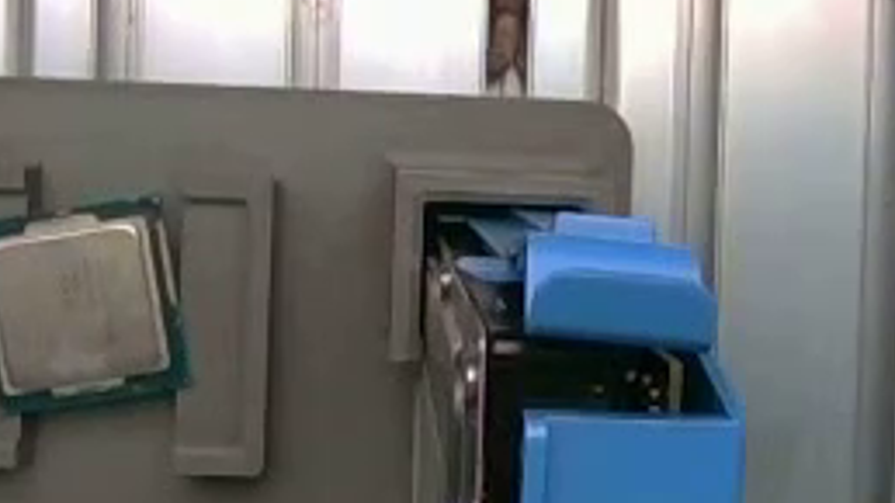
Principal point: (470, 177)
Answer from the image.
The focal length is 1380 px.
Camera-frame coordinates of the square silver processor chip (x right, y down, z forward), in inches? [-3.0, 0.8, 10.3]
